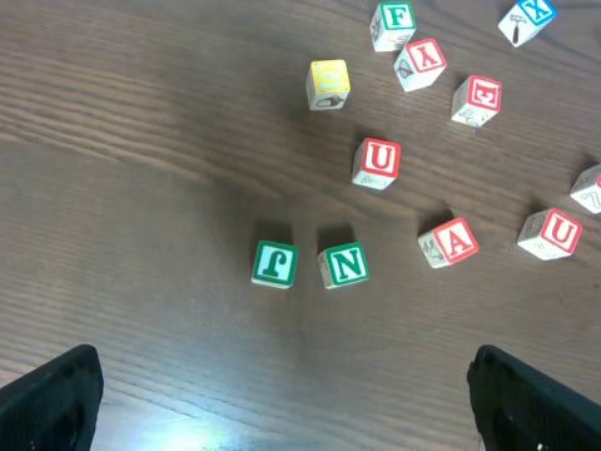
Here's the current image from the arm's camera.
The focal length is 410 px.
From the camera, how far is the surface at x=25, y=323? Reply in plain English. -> The z-distance from the camera to the surface at x=25, y=323 is 0.296 m.
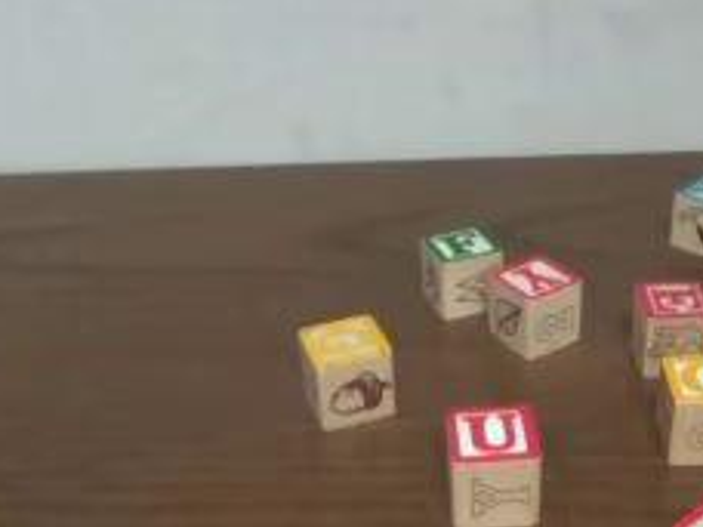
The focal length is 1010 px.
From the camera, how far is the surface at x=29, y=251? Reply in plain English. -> The z-distance from the camera to the surface at x=29, y=251 is 0.552 m.
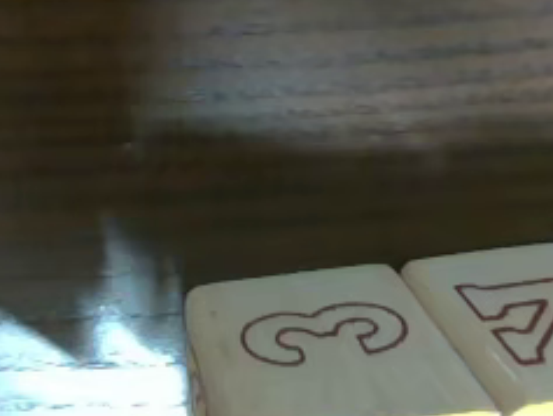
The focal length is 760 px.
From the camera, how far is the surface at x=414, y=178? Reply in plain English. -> The z-distance from the camera to the surface at x=414, y=178 is 0.103 m.
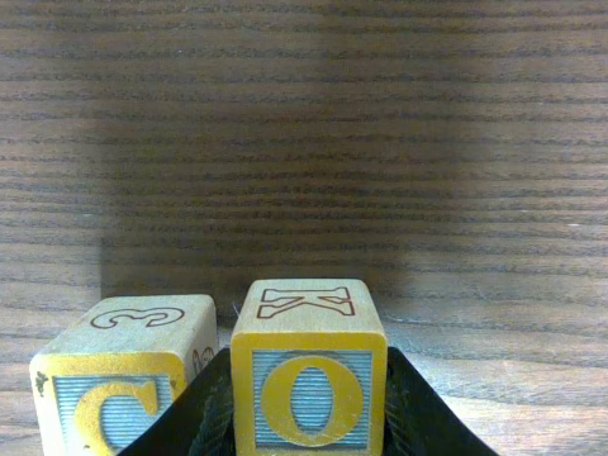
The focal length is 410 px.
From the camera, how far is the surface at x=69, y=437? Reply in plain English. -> The z-distance from the camera to the surface at x=69, y=437 is 0.079 m.
